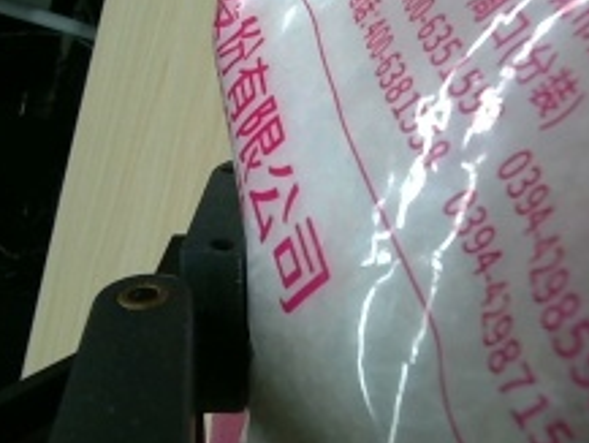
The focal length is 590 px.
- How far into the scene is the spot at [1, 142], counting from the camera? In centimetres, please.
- Roughly 166.7 centimetres.
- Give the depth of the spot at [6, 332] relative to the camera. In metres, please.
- I'd say 1.601 metres.
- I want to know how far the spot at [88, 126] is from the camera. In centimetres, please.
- Maybe 46.1 centimetres.
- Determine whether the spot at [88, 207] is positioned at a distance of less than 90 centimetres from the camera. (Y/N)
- Y
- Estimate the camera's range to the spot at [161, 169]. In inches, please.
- Close to 14.9 inches.
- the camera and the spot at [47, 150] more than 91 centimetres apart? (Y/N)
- Y
